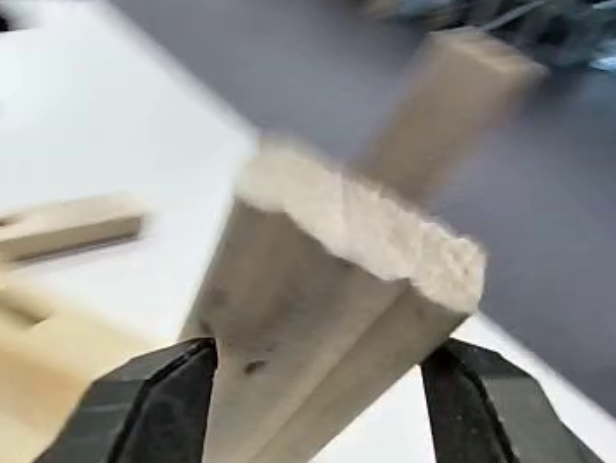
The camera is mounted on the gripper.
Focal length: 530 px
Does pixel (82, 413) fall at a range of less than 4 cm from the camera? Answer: no
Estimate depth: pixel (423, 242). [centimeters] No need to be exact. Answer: 9 cm or so.
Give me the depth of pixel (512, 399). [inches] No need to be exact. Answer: About 3 in from the camera.
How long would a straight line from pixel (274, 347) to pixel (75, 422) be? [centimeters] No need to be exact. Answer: About 4 cm, straight-line.
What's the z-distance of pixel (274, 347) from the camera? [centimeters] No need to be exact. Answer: Roughly 10 cm from the viewpoint.
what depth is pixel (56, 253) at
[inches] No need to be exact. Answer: 16 in or so.
